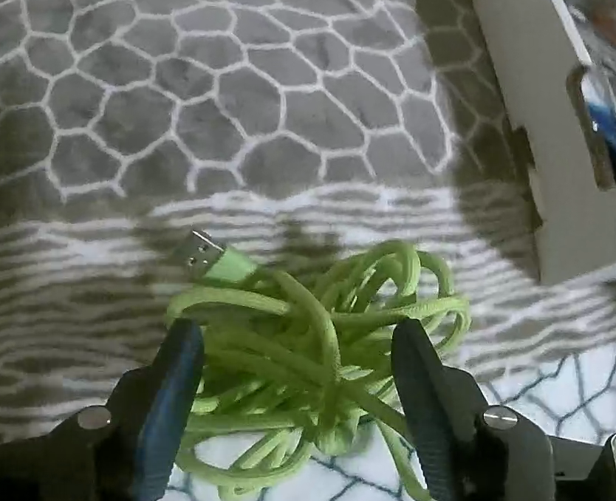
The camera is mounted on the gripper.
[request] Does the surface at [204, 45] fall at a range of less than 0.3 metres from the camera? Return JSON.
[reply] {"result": true}
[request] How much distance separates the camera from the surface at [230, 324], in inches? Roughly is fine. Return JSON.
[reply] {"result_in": 6}
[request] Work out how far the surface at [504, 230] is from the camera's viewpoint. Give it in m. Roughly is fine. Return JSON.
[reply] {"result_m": 0.20}
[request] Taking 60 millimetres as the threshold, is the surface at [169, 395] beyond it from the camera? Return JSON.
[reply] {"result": true}
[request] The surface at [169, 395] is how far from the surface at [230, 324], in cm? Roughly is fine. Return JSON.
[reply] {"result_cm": 7}
